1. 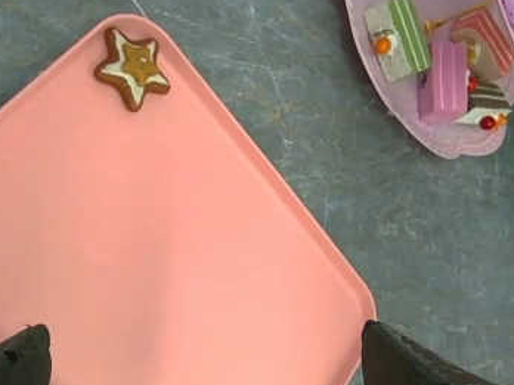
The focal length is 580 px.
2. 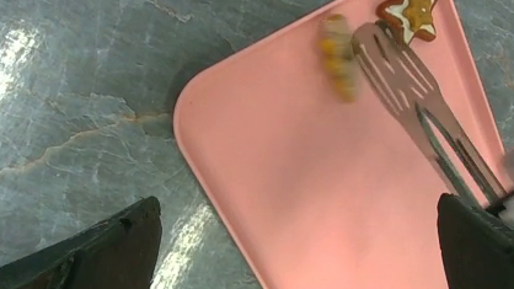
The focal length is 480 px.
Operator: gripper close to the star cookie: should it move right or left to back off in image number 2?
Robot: left
